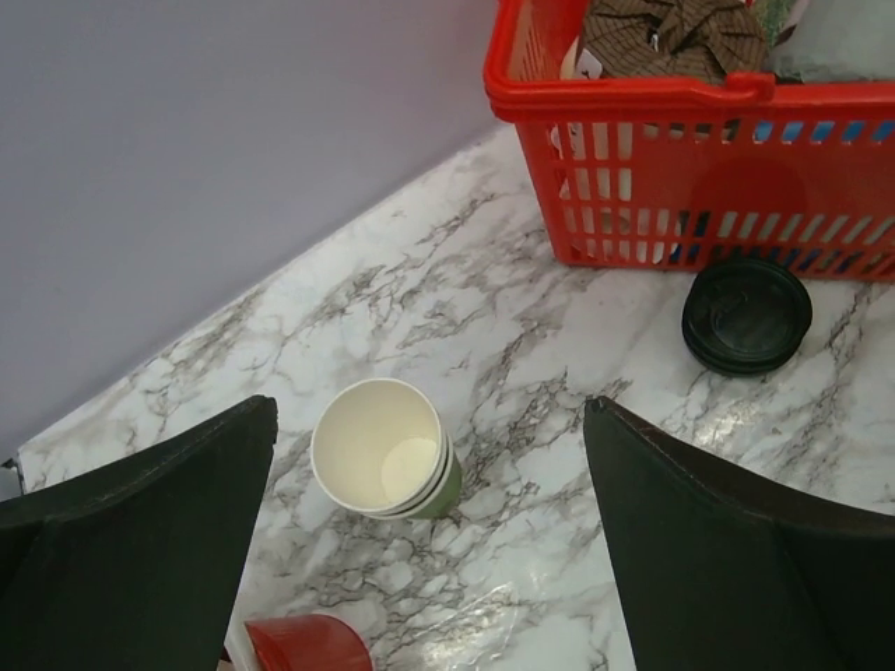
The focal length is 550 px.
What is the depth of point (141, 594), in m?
0.086
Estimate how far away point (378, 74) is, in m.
0.518
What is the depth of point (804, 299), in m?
0.436
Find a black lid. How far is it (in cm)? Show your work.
Position in the image: (747, 311)
Endpoints: (723, 374), (769, 261)
Size in the image = √((769 − 723)² + (374 − 261)²) = 122 px
Actual size ≈ 10.3 cm
Depth = focal length × actual size / size in the image = 550 × 10.3 / 122 = 46.4 cm
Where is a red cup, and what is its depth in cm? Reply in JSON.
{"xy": [302, 642], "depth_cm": 35.6}
